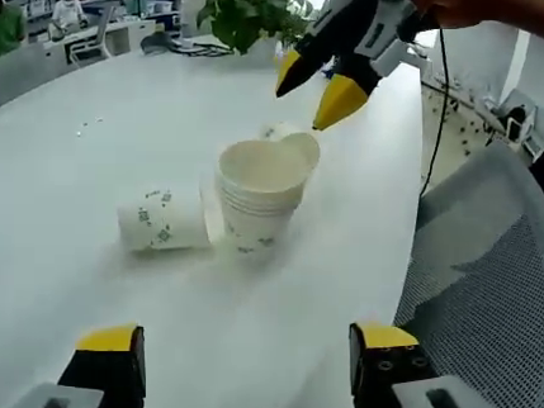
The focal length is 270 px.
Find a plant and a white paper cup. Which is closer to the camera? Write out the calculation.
Plant: at (246, 13), depth ≈ 63.5 cm
White paper cup: at (165, 219), depth ≈ 24.0 cm
Compare the depths: 24.0 < 63.5
Closer: white paper cup
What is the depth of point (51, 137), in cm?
43.6
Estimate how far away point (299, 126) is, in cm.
50.0
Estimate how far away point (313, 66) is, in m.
0.227
